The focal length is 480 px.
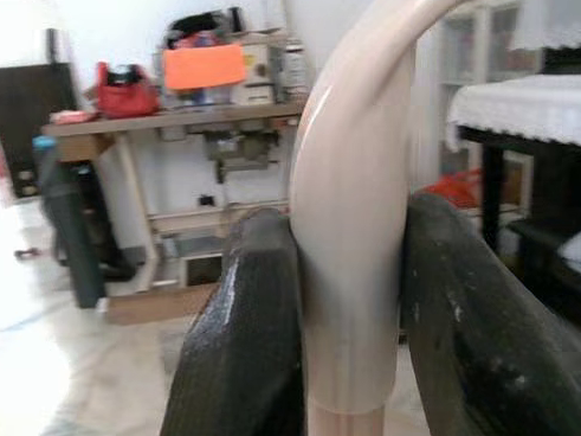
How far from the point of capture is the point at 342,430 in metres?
0.106

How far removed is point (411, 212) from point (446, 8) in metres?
0.038

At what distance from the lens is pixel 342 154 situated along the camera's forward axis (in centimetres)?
7.4

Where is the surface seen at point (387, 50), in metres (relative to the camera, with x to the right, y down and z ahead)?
(0.014, -0.023, 0.067)

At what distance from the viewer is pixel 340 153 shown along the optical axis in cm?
7.4

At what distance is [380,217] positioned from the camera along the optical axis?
7.9cm

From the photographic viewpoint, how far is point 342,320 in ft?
0.290

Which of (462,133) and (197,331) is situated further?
(462,133)

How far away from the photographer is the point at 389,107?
72mm

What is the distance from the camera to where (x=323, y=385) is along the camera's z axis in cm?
10.0

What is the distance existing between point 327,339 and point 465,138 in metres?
1.434

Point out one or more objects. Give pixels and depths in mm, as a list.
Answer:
- dustpan handle [356, 263]: 82 mm

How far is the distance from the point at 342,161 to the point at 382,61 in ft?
0.052

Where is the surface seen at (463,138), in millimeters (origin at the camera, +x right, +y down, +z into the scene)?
(517, -238, 1423)

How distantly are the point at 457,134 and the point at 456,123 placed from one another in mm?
32

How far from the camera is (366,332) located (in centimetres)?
9.0
